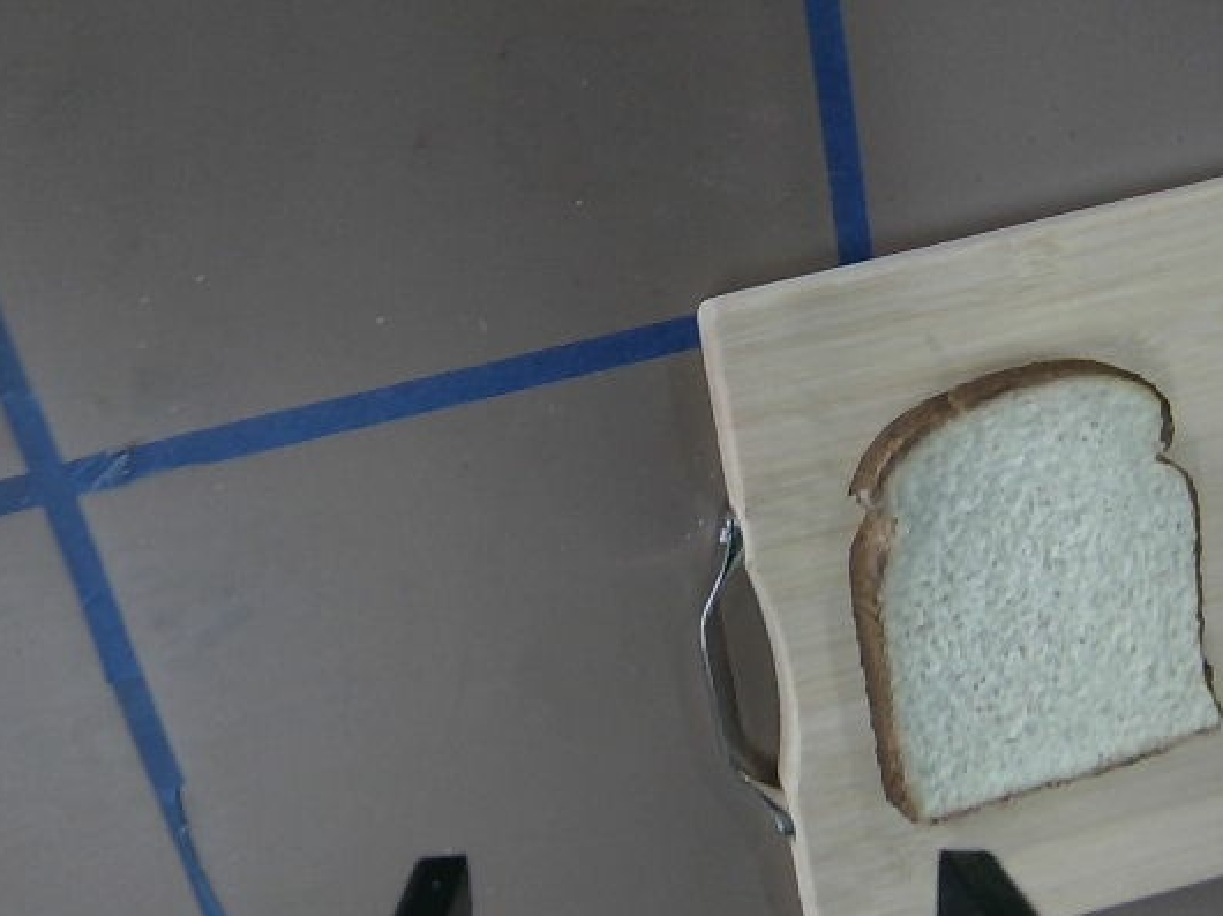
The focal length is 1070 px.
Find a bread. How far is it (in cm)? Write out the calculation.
Pixel: (1028, 536)
Opposite edges: (855, 613), (1199, 556)
Size in pixels = √((1199 − 855)² + (613 − 556)²) = 349 px
Actual size ≈ 10.6 cm
Distance from the camera = focal length × actual size ÷ size in pixels = 1070 × 10.6 ÷ 349 = 32.5 cm
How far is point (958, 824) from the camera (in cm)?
35.8
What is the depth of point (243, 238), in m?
0.29
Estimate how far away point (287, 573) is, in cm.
31.7
